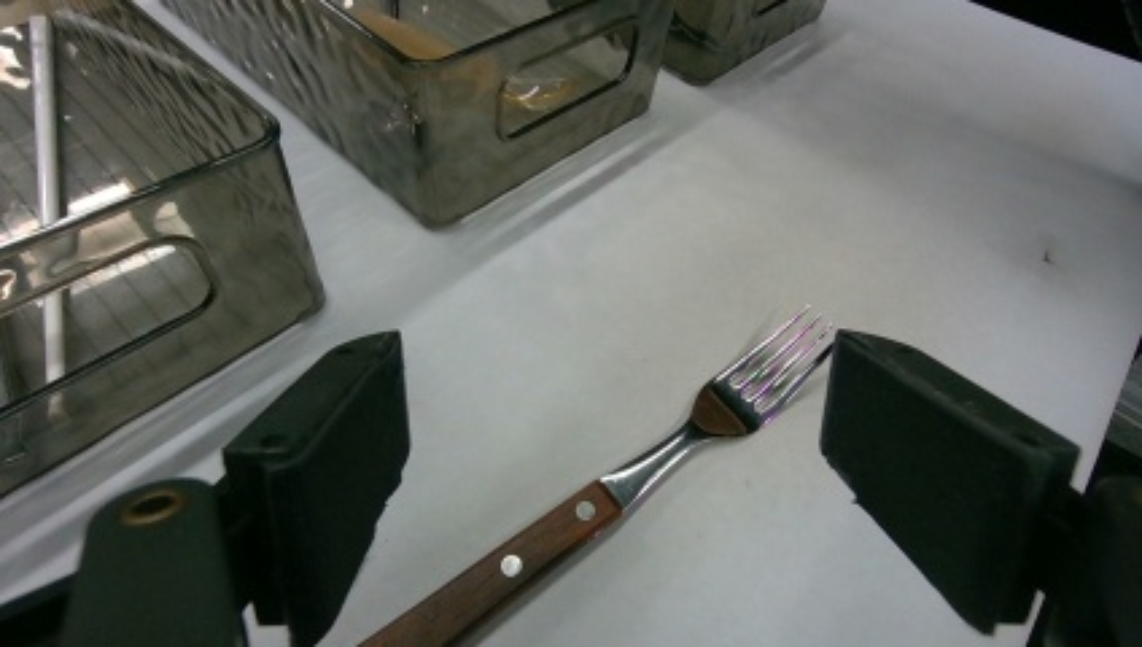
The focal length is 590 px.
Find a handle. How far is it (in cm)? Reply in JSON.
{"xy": [445, 605], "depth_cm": 15.7}
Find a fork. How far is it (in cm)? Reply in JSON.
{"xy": [747, 394], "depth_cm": 21.5}
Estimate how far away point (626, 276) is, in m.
0.25
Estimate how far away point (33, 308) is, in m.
0.20
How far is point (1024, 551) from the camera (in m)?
0.07
